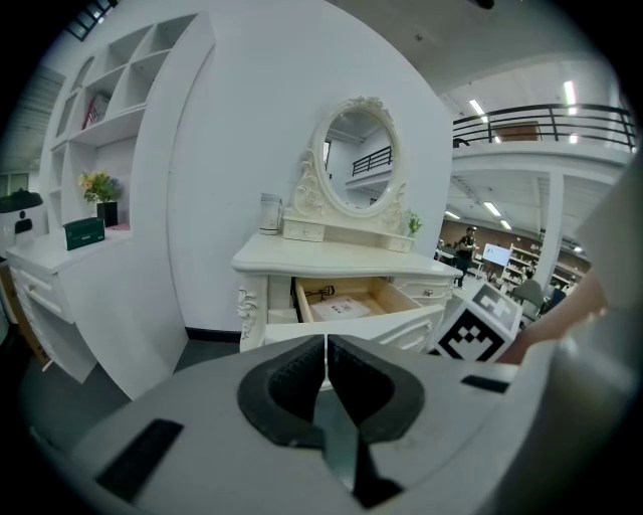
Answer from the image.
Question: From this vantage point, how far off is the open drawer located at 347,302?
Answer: about 473 millimeters

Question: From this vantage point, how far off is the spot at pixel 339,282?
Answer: about 519 millimeters

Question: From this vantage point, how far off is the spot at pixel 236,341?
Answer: about 884 millimeters

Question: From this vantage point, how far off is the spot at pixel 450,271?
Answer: about 586 millimeters

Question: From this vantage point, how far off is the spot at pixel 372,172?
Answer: about 793 millimeters

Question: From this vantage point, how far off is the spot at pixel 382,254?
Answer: about 637 millimeters

